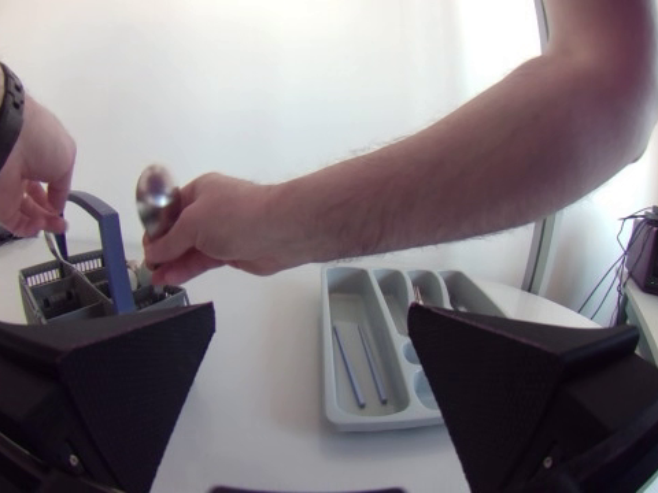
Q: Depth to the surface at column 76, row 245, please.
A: The camera is 71 cm from the surface at column 76, row 245.
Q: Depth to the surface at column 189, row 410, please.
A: The camera is 27 cm from the surface at column 189, row 410.
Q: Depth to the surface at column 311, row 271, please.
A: The camera is 70 cm from the surface at column 311, row 271.
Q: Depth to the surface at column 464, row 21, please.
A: The camera is 66 cm from the surface at column 464, row 21.
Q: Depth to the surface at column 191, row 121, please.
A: The camera is 71 cm from the surface at column 191, row 121.
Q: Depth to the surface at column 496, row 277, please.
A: The camera is 89 cm from the surface at column 496, row 277.
